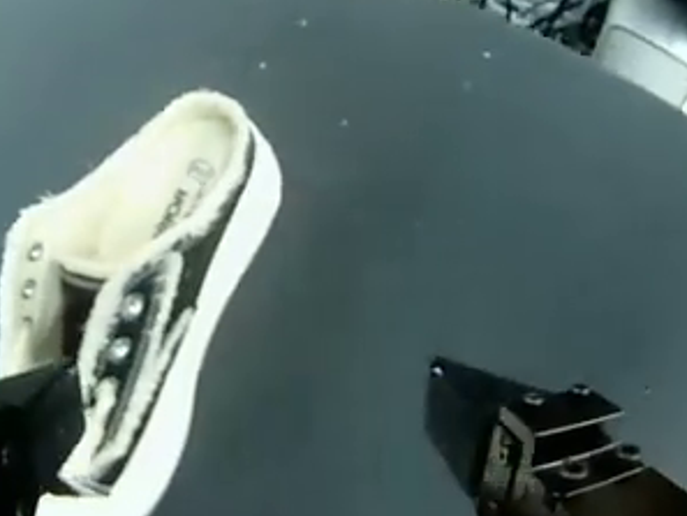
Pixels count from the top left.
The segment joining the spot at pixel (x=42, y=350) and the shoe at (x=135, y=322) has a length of 61 mm.
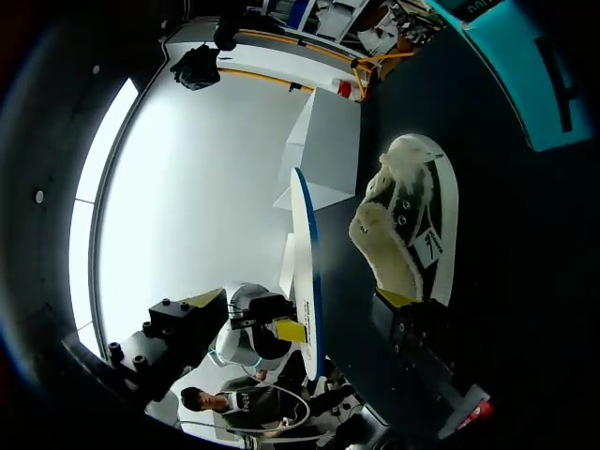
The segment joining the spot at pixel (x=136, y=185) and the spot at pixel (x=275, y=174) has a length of 1310 mm.
